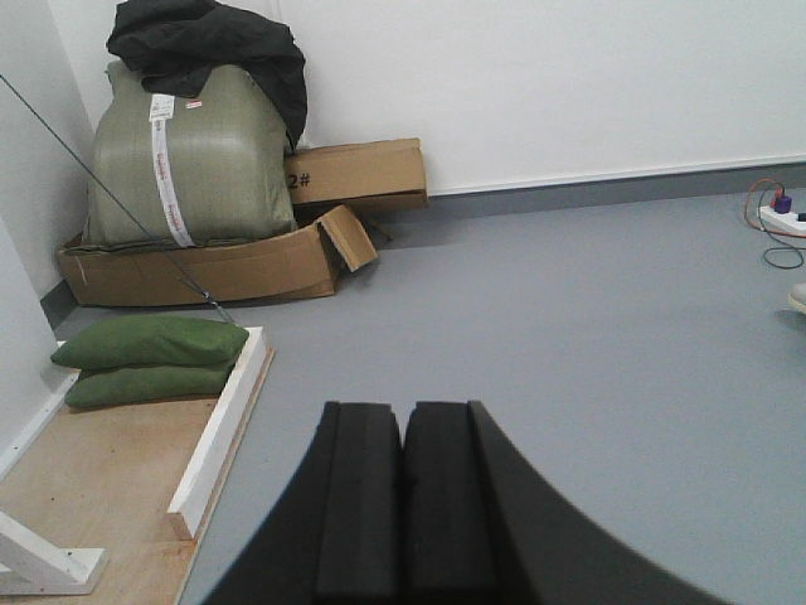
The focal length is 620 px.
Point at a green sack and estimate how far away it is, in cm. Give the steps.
Pixel: (130, 339)
Edge pixels: (64, 344), (247, 336)
Size in the image = sqrt((247 - 64)**2 + (344 - 336)**2) = 183 px
Real size ~ 45.8 cm
Depth = focal length * real size / size in the image = 620 * 45.8 / 183 = 155.2 cm
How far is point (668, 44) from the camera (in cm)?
215.8
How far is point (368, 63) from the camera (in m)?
2.240
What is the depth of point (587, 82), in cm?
223.2
